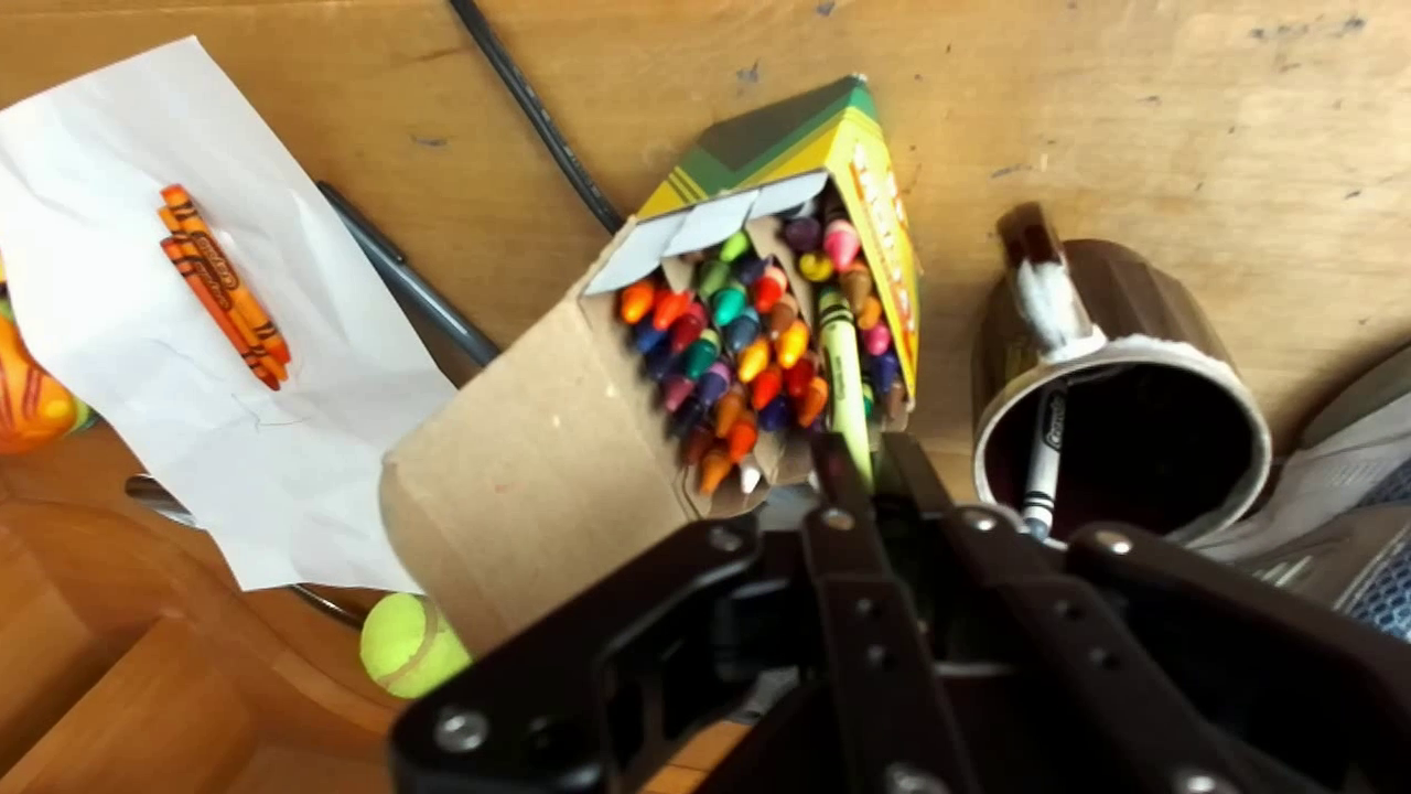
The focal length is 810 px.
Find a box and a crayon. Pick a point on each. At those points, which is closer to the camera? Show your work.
Box: at (536, 481), depth ≈ 17.7 cm
Crayon: at (189, 266), depth ≈ 35.8 cm
Depths: 17.7 < 35.8
Answer: box
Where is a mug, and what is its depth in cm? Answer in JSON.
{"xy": [1095, 326], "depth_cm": 21.0}
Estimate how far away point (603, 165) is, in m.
0.300
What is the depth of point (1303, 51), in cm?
23.1
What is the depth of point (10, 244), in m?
0.377
